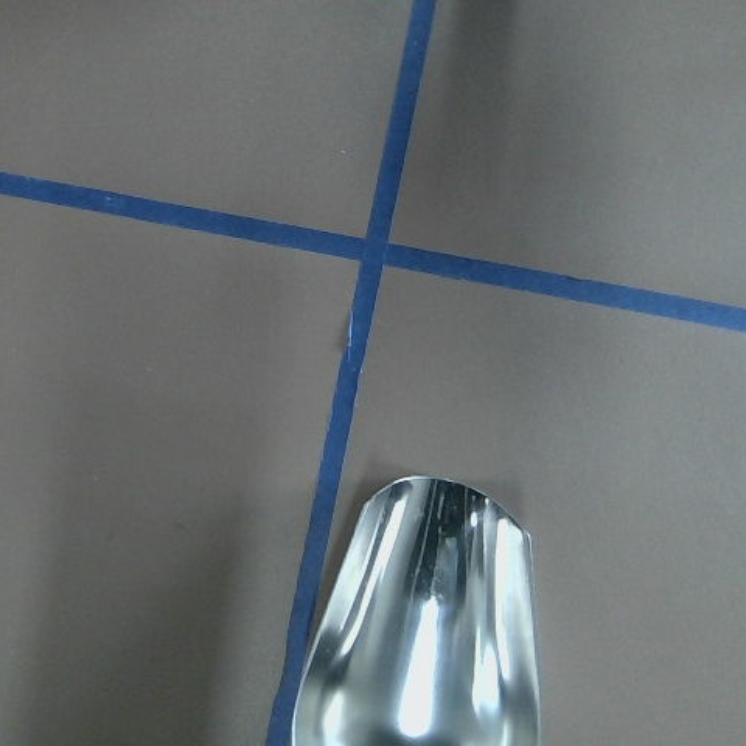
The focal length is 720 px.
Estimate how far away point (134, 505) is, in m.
0.327
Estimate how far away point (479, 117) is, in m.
0.320
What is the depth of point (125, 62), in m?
0.327
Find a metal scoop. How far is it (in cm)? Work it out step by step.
Pixel: (423, 653)
Edge pixels: (325, 611), (532, 611)
Size in pixels = 532 - 325 = 207 px
Actual size ≈ 8.8 cm
Depth = focal length * actual size / size in pixels = 720 * 8.8 / 207 = 30.6 cm
